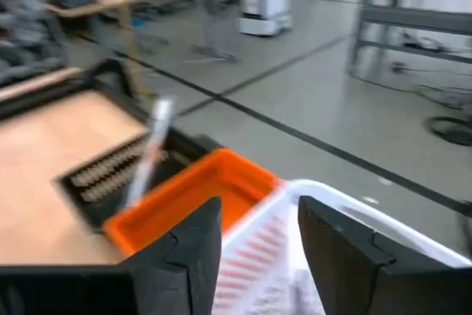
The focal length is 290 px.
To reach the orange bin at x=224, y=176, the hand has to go left.
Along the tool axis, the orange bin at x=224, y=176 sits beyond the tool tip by 21.7 centimetres.
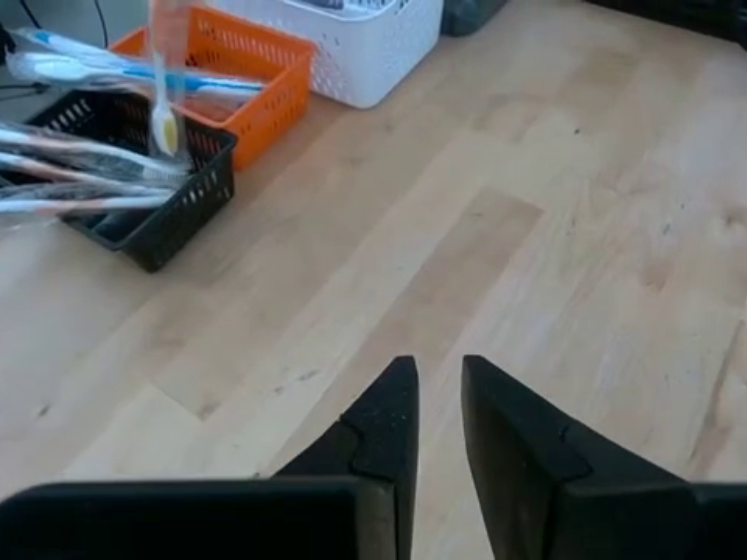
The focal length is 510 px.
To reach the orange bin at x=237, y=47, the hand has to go left.
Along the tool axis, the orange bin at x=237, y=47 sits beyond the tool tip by 38.3 centimetres.
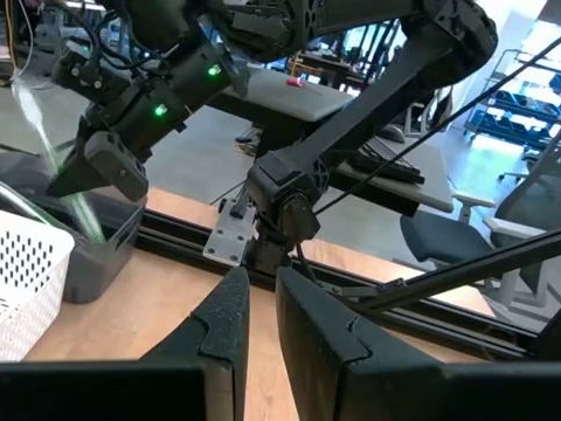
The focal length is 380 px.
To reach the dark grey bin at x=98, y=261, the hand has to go left.
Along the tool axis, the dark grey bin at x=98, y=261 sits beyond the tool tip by 23.7 centimetres.
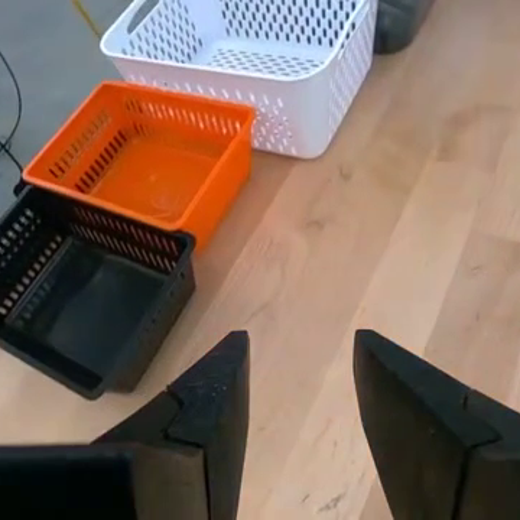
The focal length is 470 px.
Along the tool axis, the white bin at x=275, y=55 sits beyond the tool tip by 38.9 centimetres.
